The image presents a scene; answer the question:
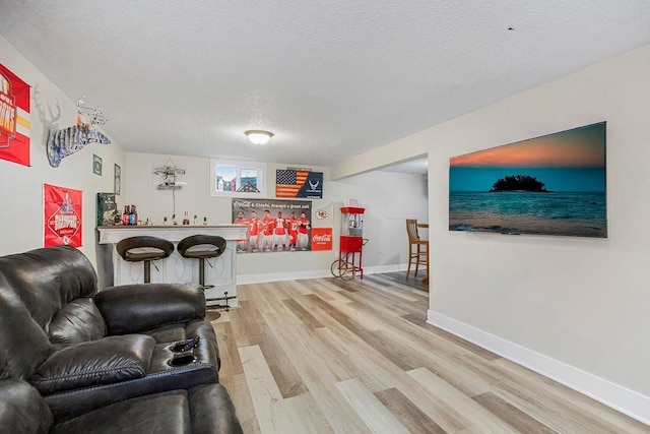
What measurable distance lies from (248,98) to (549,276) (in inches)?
114

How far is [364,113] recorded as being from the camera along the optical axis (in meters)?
3.03

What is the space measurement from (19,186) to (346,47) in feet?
7.36

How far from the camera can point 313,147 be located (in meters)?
4.55

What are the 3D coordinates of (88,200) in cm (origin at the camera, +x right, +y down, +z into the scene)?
(-247, -17, 315)

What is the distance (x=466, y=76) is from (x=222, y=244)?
3213 mm

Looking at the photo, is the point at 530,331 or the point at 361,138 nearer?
the point at 530,331

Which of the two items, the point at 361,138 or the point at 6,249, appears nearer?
the point at 6,249

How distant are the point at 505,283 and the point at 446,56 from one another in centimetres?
197

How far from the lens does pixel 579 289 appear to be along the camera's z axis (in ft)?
7.14

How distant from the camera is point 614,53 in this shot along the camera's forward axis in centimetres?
193

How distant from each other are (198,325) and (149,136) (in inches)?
122

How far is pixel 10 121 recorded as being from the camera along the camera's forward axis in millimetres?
1784

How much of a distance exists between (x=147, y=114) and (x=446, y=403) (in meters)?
3.66

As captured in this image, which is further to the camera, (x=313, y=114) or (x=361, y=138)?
(x=361, y=138)

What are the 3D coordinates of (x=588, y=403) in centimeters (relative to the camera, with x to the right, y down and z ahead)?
(176, 124, 200)

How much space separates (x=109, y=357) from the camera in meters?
1.21

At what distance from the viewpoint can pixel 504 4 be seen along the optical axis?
1.47 m

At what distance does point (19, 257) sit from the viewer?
144 cm

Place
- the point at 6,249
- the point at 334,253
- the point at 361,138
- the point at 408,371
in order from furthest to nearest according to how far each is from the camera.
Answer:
the point at 334,253
the point at 361,138
the point at 408,371
the point at 6,249

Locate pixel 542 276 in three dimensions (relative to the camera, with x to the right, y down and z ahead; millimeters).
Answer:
(1741, 479, 2400)

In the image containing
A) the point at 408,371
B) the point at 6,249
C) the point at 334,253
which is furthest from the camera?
the point at 334,253

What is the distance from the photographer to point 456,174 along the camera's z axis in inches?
122
